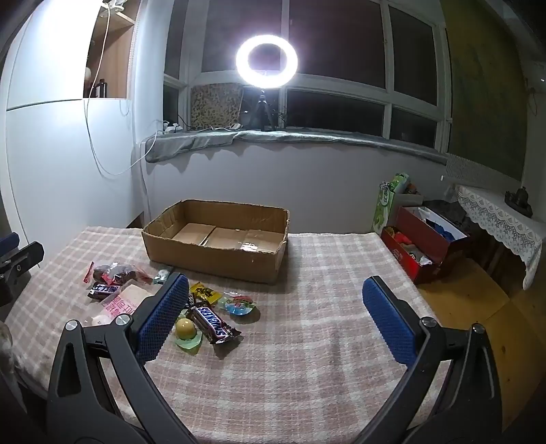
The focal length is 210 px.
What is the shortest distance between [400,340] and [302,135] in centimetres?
80.9

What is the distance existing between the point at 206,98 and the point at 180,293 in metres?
1.51

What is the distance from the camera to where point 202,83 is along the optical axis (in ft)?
4.07

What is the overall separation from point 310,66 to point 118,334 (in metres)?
1.72

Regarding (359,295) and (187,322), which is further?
(359,295)

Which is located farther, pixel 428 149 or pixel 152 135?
pixel 428 149

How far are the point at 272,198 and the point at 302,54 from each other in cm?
121.4

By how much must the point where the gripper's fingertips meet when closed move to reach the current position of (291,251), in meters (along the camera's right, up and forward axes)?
(0.034, -0.033, 0.282)

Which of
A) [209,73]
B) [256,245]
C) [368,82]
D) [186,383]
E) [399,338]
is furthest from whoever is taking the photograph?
[368,82]

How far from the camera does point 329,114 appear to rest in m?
1.43

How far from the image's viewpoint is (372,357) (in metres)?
0.19

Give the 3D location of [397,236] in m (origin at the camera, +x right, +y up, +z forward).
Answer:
(0.521, -0.087, 0.778)

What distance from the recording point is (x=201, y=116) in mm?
1298

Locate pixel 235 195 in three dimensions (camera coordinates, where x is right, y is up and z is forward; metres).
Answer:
(-0.159, 0.087, 0.863)

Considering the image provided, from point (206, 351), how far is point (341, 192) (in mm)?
820

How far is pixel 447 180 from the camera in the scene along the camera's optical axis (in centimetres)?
86.2

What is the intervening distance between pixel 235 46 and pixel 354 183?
131.5 cm

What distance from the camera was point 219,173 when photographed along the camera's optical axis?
823 mm

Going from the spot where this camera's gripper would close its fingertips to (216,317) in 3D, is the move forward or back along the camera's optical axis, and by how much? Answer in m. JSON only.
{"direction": "forward", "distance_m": 0.108}

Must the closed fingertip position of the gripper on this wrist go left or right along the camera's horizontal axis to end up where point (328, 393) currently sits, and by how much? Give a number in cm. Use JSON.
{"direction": "right", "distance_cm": 5.7}

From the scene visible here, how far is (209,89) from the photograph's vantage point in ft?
4.08

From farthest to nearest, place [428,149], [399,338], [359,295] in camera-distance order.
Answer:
[428,149] → [359,295] → [399,338]

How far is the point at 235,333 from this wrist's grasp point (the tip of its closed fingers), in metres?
0.15

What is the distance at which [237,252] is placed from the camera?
0.30 m

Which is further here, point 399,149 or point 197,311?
point 399,149

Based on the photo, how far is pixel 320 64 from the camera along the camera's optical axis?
1.26m

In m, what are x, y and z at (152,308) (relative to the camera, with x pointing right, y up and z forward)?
(-0.051, -0.038, 0.071)
